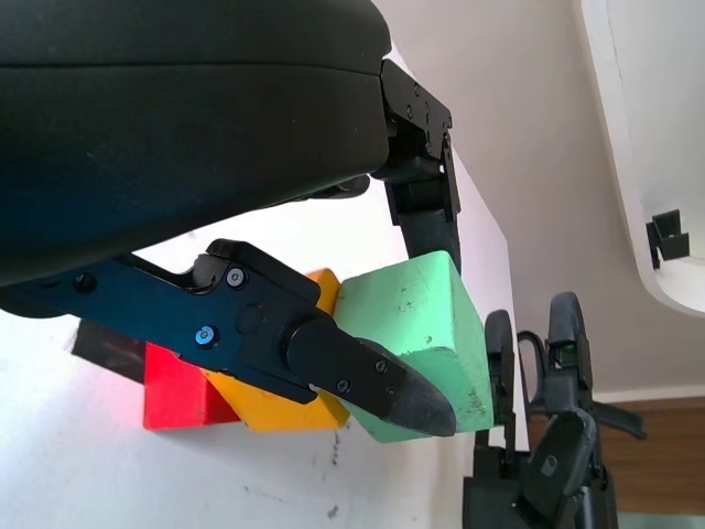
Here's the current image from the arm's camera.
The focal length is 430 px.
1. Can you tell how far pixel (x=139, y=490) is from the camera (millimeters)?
180 mm
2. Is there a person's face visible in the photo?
No, there is no face visible in the photo.
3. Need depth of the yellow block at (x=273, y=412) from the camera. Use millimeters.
160 mm
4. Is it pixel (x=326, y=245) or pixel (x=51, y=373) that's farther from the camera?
Pixel (x=326, y=245)
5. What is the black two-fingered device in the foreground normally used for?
Gripping and holding objects
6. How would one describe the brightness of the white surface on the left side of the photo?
Very bright, partly overexposed
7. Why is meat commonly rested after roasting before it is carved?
Resting allows the meat to retain more of its juices when it is carved.
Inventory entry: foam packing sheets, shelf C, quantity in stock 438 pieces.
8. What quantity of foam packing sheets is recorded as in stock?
438 pieces
